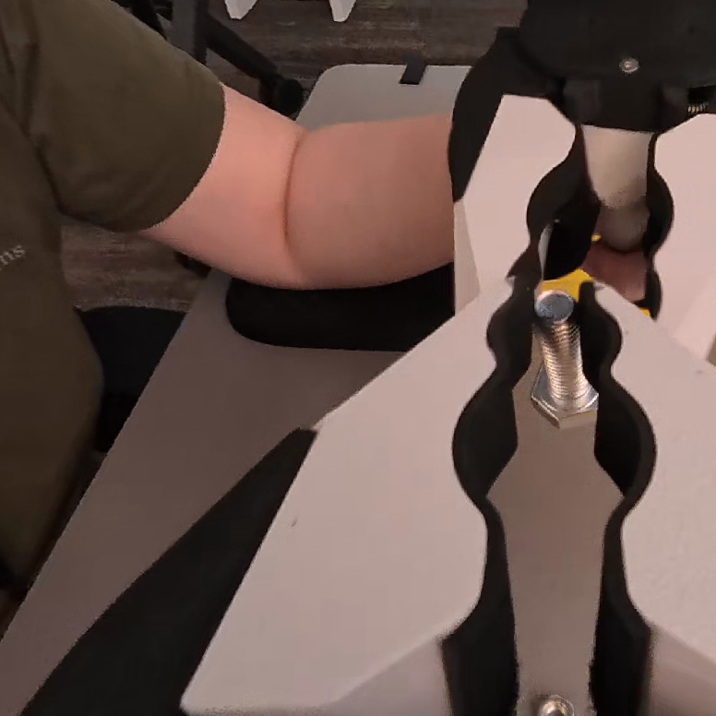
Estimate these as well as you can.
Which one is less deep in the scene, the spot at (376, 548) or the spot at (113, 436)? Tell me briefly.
Pretty sure it's the spot at (376, 548).

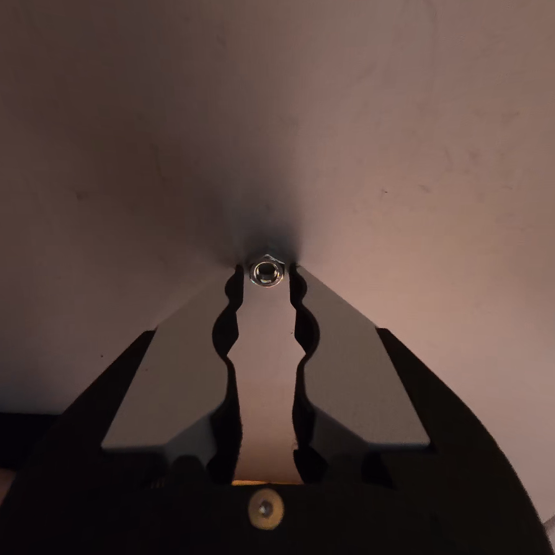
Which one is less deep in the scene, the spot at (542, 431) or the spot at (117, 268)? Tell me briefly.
Pretty sure it's the spot at (117, 268).

